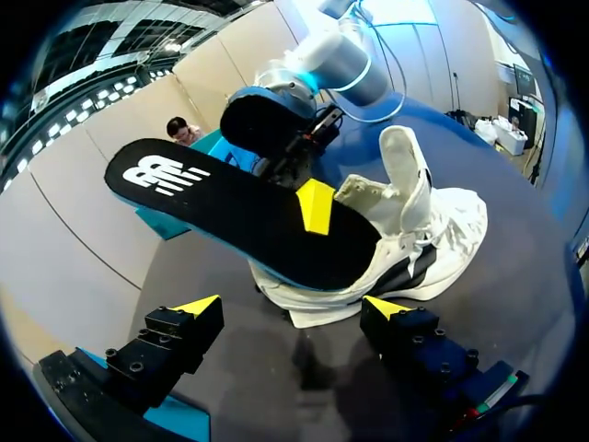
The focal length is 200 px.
Prompt: Estimate depth: pixel x=159, y=252.
Response: 486 millimetres.

Prompt: Estimate depth: pixel x=157, y=274.
Response: 416 millimetres.

Prompt: Estimate depth: pixel x=367, y=144.
Response: 416 millimetres.

Prompt: Estimate depth: pixel x=239, y=261.
Response: 330 millimetres.

